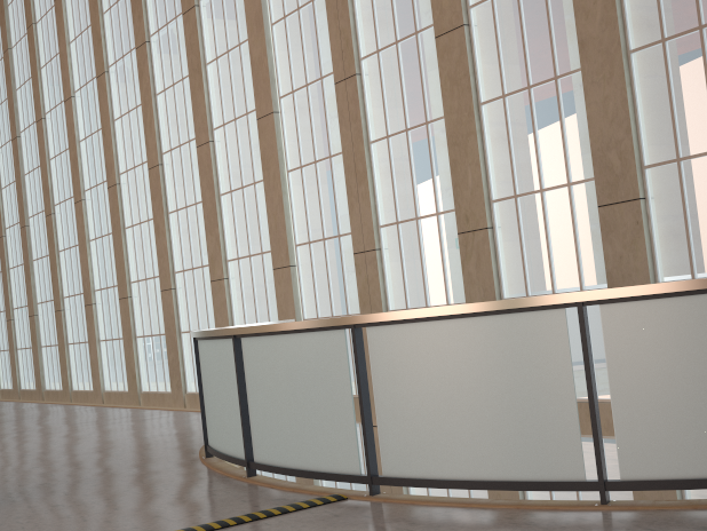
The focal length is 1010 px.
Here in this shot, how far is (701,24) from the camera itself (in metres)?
13.6

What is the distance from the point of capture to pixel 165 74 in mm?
27882

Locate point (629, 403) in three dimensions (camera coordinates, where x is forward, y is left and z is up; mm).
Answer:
(8215, -2234, -1115)

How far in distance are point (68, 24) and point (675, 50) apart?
82.0ft

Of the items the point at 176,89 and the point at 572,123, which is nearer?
the point at 572,123

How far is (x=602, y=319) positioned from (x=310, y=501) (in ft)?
11.1

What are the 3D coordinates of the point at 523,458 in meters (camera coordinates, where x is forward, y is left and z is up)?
(8.69, -1.45, -1.65)

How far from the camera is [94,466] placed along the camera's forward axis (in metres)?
14.5

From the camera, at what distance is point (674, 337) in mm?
8066

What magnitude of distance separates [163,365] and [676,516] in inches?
908

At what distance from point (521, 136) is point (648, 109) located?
2582 millimetres

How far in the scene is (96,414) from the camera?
24072mm

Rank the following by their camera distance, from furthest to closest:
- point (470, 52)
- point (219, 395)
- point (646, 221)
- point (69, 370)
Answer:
1. point (69, 370)
2. point (470, 52)
3. point (646, 221)
4. point (219, 395)

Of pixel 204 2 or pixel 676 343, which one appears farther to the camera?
pixel 204 2

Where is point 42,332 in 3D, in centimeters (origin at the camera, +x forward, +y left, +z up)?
(3881, 1196, -258)

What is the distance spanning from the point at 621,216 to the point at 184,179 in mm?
15212

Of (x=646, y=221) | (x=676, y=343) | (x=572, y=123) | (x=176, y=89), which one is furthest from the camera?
(x=176, y=89)

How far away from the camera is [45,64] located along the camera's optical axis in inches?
1427

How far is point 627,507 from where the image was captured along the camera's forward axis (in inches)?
320

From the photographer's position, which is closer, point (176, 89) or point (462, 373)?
point (462, 373)

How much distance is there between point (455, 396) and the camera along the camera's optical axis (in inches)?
357

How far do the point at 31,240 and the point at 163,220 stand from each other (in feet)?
42.6

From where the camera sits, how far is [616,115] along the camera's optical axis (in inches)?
580
